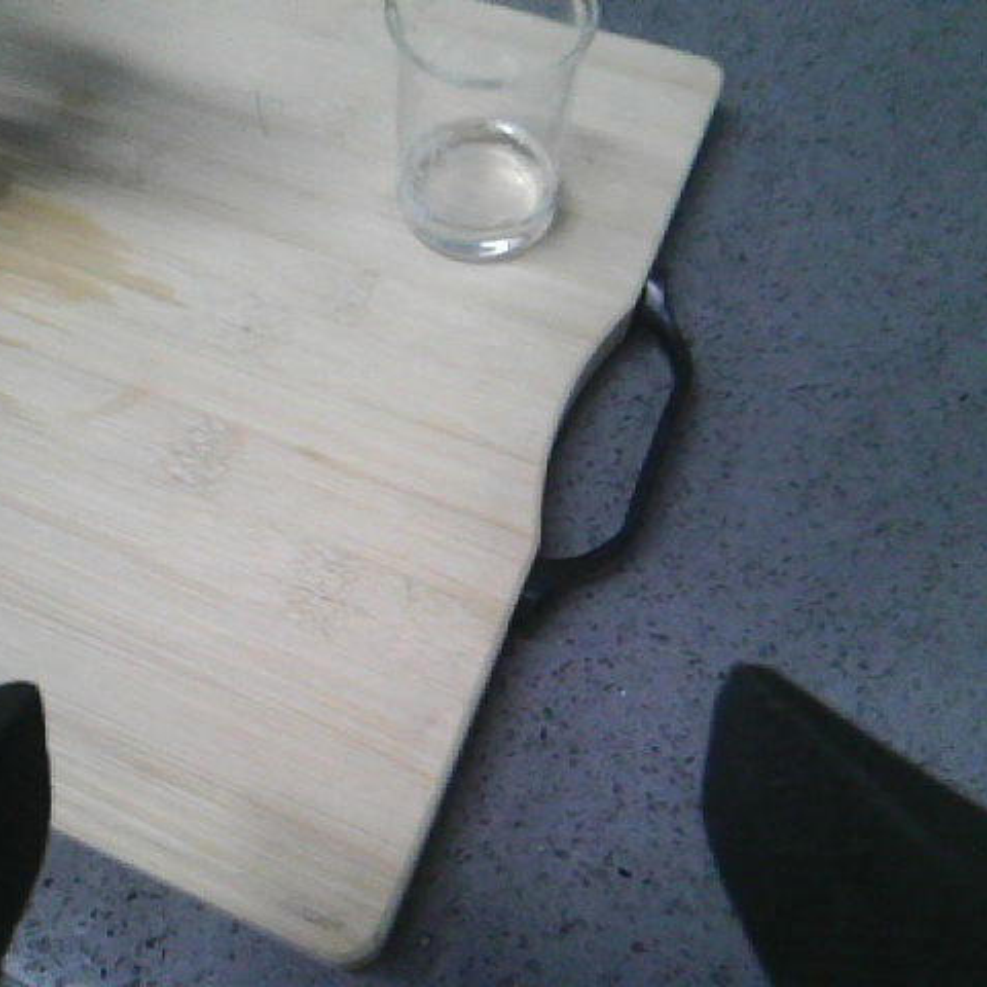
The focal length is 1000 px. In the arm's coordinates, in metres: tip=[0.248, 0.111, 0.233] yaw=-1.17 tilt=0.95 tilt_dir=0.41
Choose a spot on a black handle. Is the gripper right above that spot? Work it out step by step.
Black handle: pixel (552, 576)
Going straight down, the gripper lands at: (406, 907)
Gap right in the image ~ 0.036 m
Gap up in the image ~ 0.070 m
Image right, in the arm's axes = (cos(yaw), sin(yaw)) = (cos(-1.17), sin(-1.17)) = (0.390, -0.921)
Image up, in the arm's axes = (-sin(yaw), cos(yaw)) = (0.921, 0.390)
Move = gap right * image right + gap up * image up = 0.036 * (0.390, -0.921) + 0.070 * (0.921, 0.390) = (0.079, -0.006) m
Target = tip + move = (0.248, 0.111) + (0.079, -0.006) = (0.327, 0.105) m
Length of the move = sqrt(0.079**2 + (-0.006)**2) = 0.079 m
Lined up (within 0.02 m)? 0.079 >= 0.02, so no
